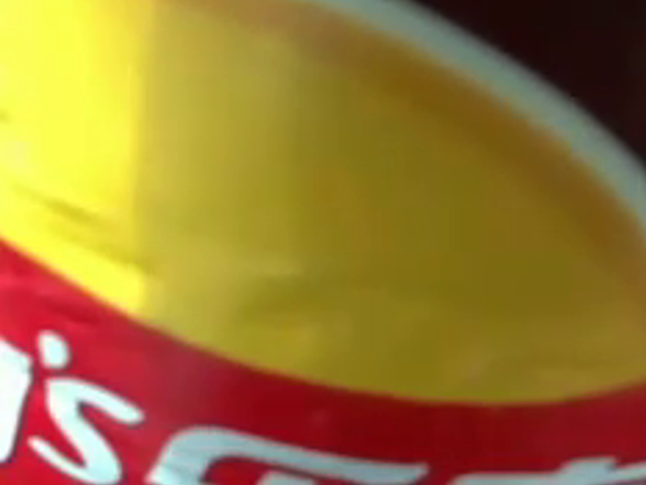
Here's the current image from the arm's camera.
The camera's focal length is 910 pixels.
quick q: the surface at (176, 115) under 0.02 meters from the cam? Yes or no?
No.

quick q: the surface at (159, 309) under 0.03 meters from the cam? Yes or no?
No.

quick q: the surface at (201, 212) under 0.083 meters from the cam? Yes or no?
Yes.

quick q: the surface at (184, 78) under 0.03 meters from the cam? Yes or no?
No.

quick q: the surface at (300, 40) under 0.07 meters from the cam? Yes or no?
Yes.

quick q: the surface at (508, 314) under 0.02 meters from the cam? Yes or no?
No.

